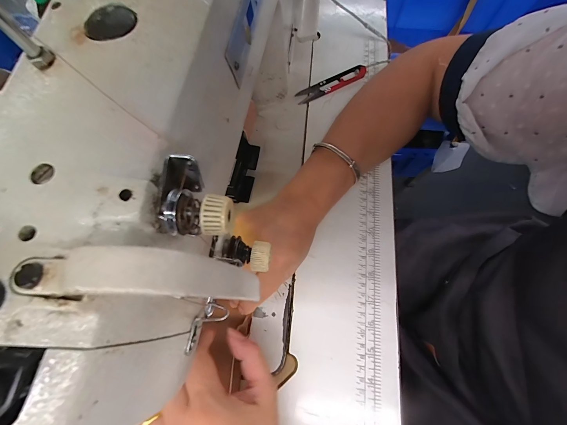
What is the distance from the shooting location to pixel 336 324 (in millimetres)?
277

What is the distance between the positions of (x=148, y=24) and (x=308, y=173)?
0.196 m

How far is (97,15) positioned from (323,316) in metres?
0.284

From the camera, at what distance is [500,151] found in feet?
0.891

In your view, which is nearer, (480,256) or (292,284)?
(292,284)

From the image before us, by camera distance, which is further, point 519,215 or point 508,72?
point 519,215

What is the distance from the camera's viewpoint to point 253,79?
0.174 meters

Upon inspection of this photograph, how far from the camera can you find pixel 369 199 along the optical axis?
0.319 meters

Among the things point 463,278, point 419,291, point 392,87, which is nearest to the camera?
point 392,87

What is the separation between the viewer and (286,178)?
0.329 metres

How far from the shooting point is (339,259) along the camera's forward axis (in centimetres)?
29.7

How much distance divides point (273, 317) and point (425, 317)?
268 mm

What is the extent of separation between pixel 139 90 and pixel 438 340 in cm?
46.9

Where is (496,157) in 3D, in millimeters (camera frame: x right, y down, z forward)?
(229, -59, 281)

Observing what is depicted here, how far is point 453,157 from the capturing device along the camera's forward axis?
671 mm

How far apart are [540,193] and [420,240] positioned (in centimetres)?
18.0

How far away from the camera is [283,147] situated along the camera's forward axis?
34.4 cm

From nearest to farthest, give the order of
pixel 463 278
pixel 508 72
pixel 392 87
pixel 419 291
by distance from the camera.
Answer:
pixel 508 72
pixel 392 87
pixel 463 278
pixel 419 291

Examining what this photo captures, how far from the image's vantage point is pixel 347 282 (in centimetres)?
29.0

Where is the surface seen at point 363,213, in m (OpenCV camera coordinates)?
(0.096, 0.001, 0.314)

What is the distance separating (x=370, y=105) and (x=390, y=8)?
0.510m

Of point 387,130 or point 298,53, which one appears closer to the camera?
point 387,130

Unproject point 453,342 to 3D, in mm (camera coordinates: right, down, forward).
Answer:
(240, 183, 370)
